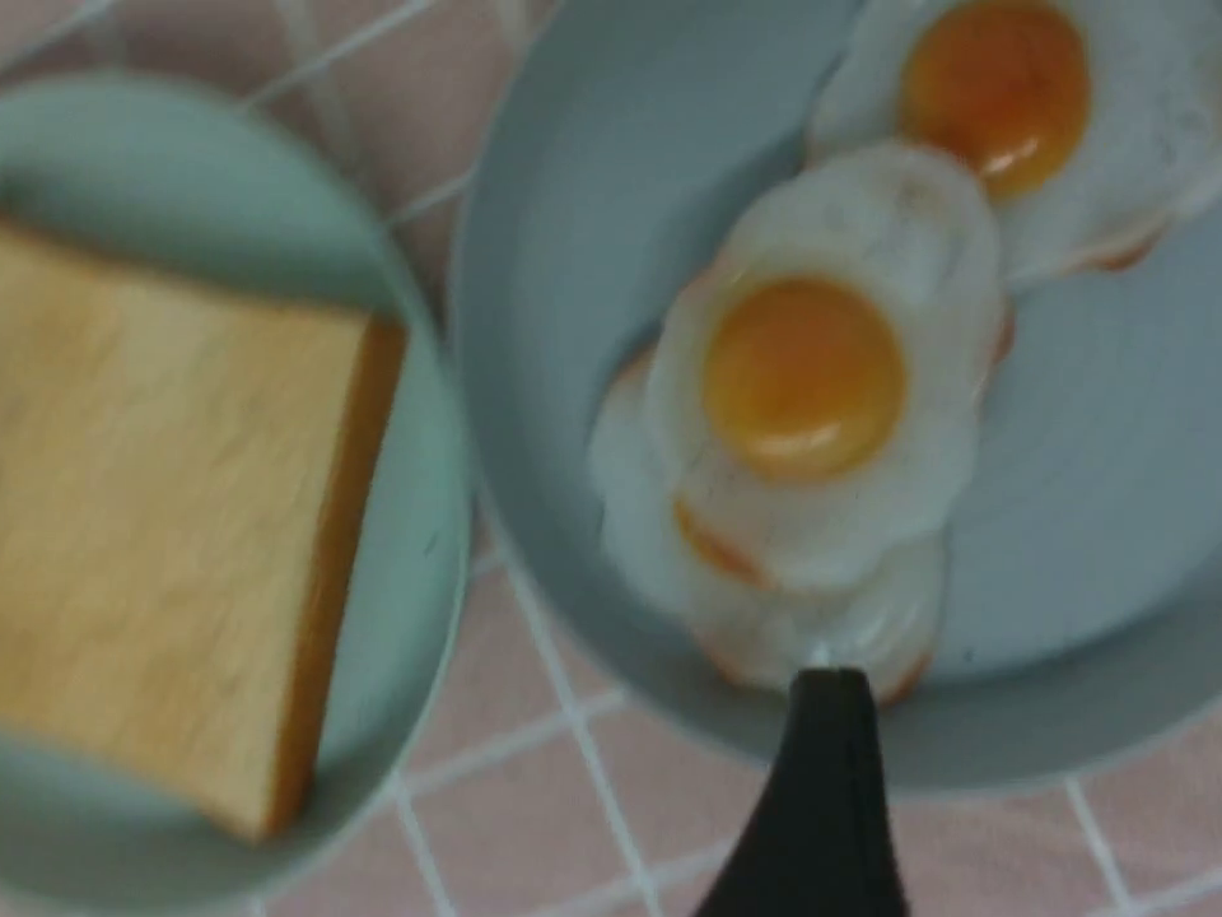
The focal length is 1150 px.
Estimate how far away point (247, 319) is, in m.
0.255
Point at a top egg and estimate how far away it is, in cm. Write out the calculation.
Location: (810, 383)
Edges: (761, 589), (889, 142)
Apparent size = √((889 − 761)² + (589 − 142)²) = 465 px
True size ≈ 9.4 cm
Depth = focal length × true size / apparent size = 1150 × 9.4 / 465 = 23.2 cm
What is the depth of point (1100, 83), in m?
0.228
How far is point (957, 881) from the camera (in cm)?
24.9
